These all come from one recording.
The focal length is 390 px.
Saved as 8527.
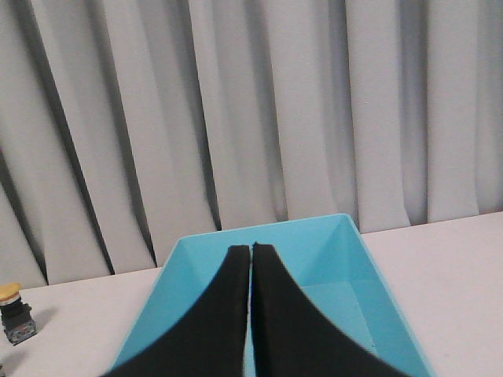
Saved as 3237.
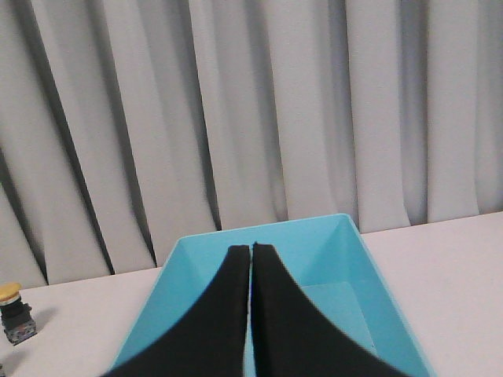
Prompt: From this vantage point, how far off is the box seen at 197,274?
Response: Roughly 55.1 centimetres.

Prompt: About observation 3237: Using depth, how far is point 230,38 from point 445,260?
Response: About 45.6 centimetres.

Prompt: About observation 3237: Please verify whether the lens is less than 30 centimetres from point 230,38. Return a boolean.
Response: false

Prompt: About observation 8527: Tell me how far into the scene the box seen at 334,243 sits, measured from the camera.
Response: About 53.3 centimetres from the camera.

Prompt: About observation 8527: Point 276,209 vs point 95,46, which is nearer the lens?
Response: Point 95,46 is nearer.

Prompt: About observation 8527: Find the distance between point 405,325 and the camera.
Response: Roughly 30.3 centimetres from the viewpoint.

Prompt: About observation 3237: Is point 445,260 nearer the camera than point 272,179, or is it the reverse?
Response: It looks like point 445,260 is nearer.

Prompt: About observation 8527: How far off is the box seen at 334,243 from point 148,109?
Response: They're about 34.1 centimetres apart.

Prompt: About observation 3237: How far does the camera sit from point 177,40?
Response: Point 177,40 sits about 58.9 centimetres away.

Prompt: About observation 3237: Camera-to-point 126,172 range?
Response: It's roughly 66.0 centimetres from the lens.

